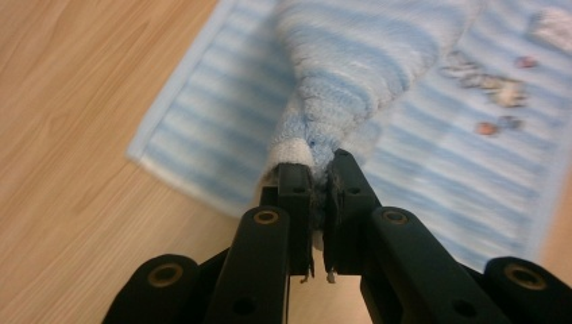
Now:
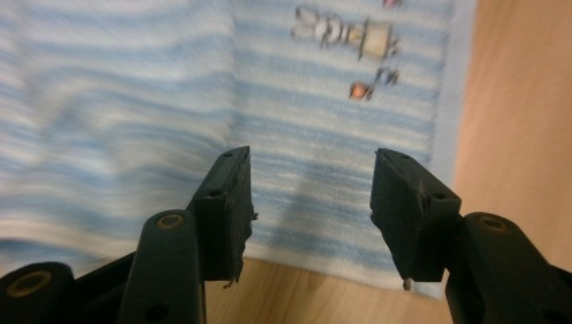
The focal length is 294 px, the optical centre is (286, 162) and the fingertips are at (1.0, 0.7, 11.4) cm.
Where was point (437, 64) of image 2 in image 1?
[554, 122]
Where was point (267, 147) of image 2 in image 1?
[407, 155]
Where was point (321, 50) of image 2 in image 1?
[460, 89]
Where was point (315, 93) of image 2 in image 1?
[450, 122]
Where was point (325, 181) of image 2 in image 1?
[448, 191]
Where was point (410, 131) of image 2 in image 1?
[522, 170]
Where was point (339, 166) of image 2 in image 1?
[461, 182]
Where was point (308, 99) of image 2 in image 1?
[444, 125]
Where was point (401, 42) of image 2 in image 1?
[529, 99]
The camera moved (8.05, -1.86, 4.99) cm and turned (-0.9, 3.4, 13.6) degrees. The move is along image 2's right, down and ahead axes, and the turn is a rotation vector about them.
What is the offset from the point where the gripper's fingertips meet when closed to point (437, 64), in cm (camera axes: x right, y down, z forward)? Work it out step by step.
Match in image 1: (554, 122)
Lens distortion: small
Without the rotation = (554, 122) rotated by (0.9, -3.4, -13.6) degrees = (508, 62)
Parallax in x = 508 - 437 = 71 px
Pixels from centre = 508 - 286 = 222 px
Depth = (focal length * move right - pixels from centre * move ahead) / parallax = (294 * 8.05 - 222 * 4.99) / 71 = (2366.7 - 1107.78) / 71 = 1258.92 / 71 = 17.7 cm
Right of the camera = (x - centre x) * depth / focal length = (437 - 286) * 17.7 / 294 = 9.1 cm
Down from the camera = (y - centre y) * depth / focal length = (64 - 162) * 17.7 / 294 = -5.9 cm
From the fingertips = (right, down, depth) - fingertips = (9.1, -5.9, 17.7) - (1.0, 0.7, 11.4) = (8.1, -6.6, 6.3) cm
Is that point where the fingertips would close? no
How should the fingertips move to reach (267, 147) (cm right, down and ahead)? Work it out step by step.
Match in image 1: (407, 155)
Lens distortion: small
Without the rotation = (407, 155) rotated by (0.9, -3.4, -13.6) degrees = (382, 125)
Parallax in x = 382 - 267 = 115 px
Pixels from centre = 382 - 286 = 96 px
Depth = (focal length * move right - pixels from centre * move ahead) / parallax = (294 * 8.05 - 96 * 4.99) / 115 = (2366.7 - 479.04) / 115 = 1887.66 / 115 = 16.4 cm
Right of the camera = (x - centre x) * depth / focal length = (267 - 286) * 16.4 / 294 = -1.1 cm
Down from the camera = (y - centre y) * depth / focal length = (147 - 162) * 16.4 / 294 = -0.8 cm
From the fingertips = (right, down, depth) - fingertips = (-1.1, -0.8, 16.4) - (1.0, 0.7, 11.4) = (-2.1, -1.5, 5.0) cm
Is that point where the fingertips would close? no
